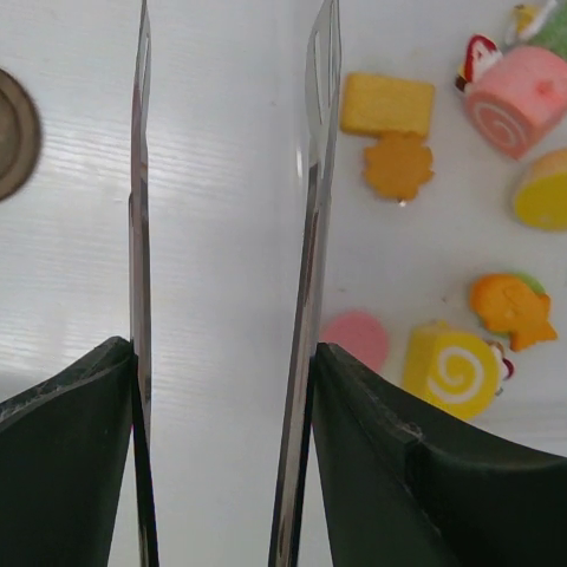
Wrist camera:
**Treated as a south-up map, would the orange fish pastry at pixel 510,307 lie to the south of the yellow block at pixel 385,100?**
no

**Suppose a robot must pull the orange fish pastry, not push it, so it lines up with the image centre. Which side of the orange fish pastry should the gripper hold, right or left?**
left

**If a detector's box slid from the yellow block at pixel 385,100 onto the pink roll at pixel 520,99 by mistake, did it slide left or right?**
right

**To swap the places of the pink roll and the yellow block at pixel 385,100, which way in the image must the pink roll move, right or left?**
left

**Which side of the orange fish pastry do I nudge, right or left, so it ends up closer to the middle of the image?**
right

